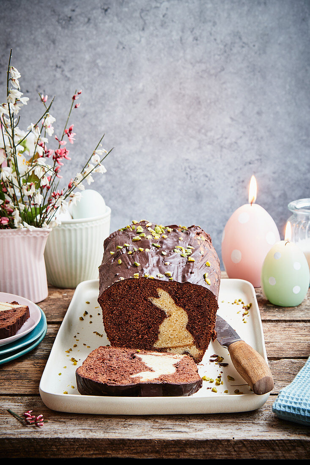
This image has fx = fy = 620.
est. length of the white ribbed ceramic pot seen at (75,250): 5 inches
estimated width of the knife: 1 inch
the pink polka dot egg candle seen at (248,240) width, estimated: 3 inches
point-to-point distance the pink polka dot egg candle seen at (248,240)–the white ribbed ceramic pot seen at (75,250): 8 inches
the pink polka dot egg candle seen at (248,240) measured length: 5 inches
depth to the pink polka dot egg candle seen at (248,240): 30 inches
